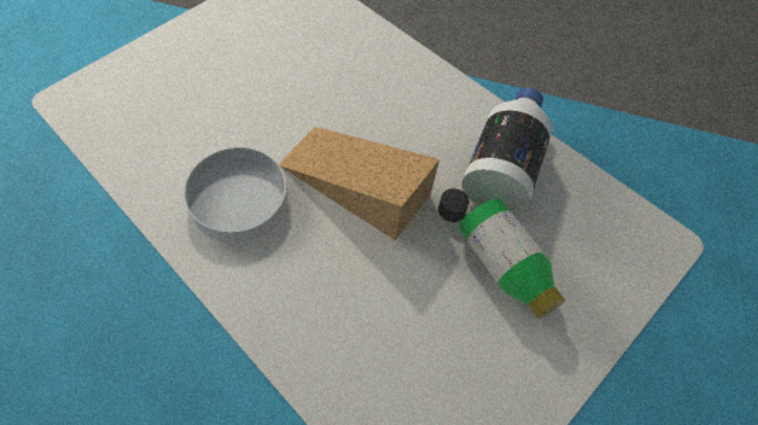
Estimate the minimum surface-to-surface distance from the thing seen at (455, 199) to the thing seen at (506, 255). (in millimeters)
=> roughly 14 millimeters
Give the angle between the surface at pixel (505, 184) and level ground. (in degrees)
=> roughly 89°
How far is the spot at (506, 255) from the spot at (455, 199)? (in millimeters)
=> roughly 86 millimeters
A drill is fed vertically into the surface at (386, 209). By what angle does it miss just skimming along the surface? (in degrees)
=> roughly 1°
